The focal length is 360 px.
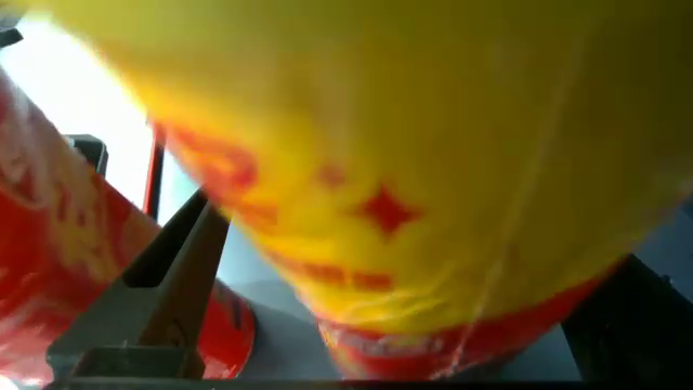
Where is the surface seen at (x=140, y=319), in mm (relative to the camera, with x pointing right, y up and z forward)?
(-40, -25, 70)

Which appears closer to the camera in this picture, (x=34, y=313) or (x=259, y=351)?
(x=34, y=313)

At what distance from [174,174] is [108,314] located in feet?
0.80

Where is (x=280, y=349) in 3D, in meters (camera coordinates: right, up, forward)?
(-0.036, -0.089, 0.203)

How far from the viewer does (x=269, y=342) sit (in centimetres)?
20.5

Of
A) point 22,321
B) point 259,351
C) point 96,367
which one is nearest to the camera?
point 96,367

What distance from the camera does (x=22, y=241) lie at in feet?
0.29

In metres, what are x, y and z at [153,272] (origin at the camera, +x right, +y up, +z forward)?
(-0.044, -0.018, 0.082)

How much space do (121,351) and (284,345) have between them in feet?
0.50

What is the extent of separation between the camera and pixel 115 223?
130 mm

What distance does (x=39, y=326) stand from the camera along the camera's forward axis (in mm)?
95

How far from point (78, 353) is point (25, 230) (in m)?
0.05

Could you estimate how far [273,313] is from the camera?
0.21 m

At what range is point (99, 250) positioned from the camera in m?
0.12

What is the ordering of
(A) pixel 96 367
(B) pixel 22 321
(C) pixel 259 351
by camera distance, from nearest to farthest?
(A) pixel 96 367, (B) pixel 22 321, (C) pixel 259 351

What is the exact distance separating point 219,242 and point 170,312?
0.03m

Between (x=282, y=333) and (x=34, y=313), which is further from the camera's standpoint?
(x=282, y=333)

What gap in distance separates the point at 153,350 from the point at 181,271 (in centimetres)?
2.2

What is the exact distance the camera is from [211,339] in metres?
0.16

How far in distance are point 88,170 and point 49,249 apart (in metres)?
0.04

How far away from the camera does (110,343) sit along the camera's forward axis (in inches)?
2.56

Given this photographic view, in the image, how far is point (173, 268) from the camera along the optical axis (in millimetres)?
82
